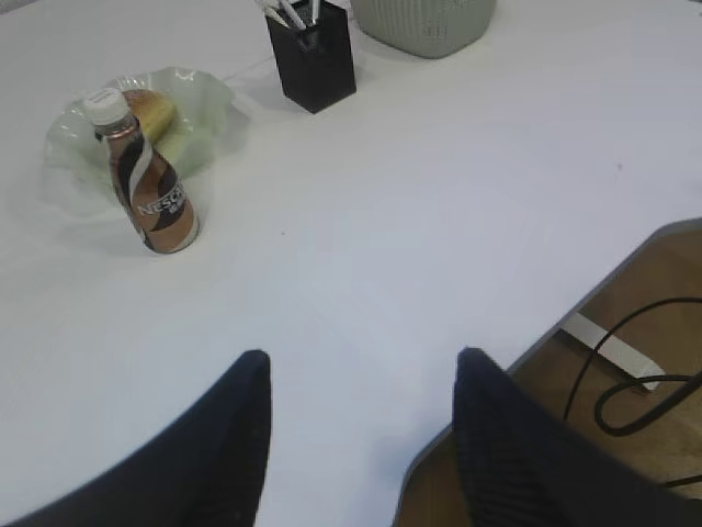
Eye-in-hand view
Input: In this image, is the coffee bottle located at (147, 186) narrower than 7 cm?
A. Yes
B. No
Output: A
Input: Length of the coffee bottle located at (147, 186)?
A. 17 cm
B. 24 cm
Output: A
